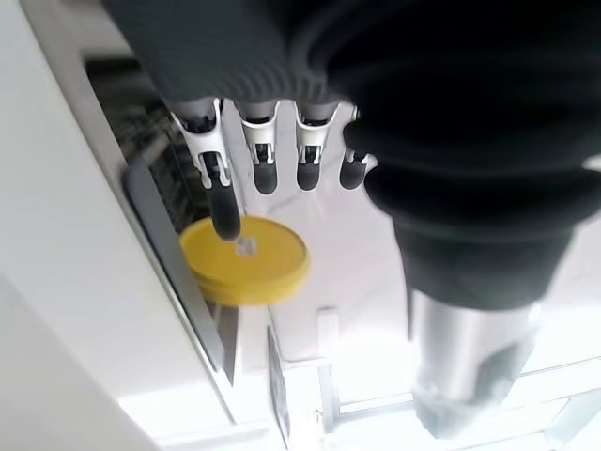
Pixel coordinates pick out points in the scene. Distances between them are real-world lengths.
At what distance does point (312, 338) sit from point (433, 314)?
3.376 ft

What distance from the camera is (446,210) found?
0.200 ft

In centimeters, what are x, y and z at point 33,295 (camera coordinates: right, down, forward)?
(-14.1, 2.7, 15.2)

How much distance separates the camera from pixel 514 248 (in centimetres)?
6.1

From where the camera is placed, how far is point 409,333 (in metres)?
0.090

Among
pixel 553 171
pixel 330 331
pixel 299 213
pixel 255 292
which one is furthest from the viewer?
pixel 330 331

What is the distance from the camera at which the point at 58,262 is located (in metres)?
0.143

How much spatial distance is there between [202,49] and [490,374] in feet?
0.344

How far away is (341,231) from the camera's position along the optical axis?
82.3 cm

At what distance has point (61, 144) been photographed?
0.116 metres

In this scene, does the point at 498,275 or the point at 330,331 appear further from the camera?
the point at 330,331

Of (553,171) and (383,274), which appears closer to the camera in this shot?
(553,171)

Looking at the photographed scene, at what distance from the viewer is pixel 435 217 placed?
62 mm

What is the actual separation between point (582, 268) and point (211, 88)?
3.911ft

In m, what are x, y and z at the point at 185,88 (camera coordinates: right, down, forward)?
(-0.030, -0.038, 0.072)

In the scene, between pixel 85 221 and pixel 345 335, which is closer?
pixel 85 221

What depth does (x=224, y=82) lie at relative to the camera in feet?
0.224

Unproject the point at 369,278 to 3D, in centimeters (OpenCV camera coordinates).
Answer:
(19.7, 11.4, 93.2)

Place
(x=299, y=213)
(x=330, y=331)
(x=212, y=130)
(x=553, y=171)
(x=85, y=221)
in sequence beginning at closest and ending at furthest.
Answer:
(x=553, y=171) → (x=212, y=130) → (x=85, y=221) → (x=299, y=213) → (x=330, y=331)

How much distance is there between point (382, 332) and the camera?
42.75 inches

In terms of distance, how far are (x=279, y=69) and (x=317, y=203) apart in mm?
708

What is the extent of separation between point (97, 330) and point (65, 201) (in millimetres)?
85
